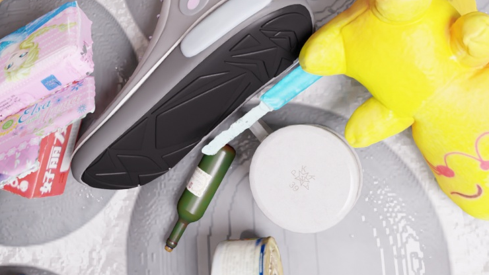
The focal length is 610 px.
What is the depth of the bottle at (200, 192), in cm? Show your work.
Edges: (225, 145), (167, 251)
True size ≈ 10.5 cm
Size in the image = √((225 - 167)² + (251 - 145)²) = 121 px
Distance = focal length × true size / size in the image = 610 × 10.5 / 121 = 52.9 cm
